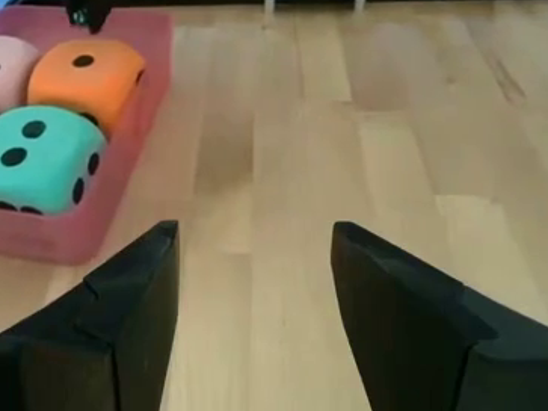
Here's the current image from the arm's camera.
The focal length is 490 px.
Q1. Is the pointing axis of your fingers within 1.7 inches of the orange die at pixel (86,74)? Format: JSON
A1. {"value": false}

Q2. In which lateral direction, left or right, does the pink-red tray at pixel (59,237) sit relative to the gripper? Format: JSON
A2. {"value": "left"}

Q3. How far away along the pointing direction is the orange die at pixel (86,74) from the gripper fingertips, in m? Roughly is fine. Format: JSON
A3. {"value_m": 0.26}

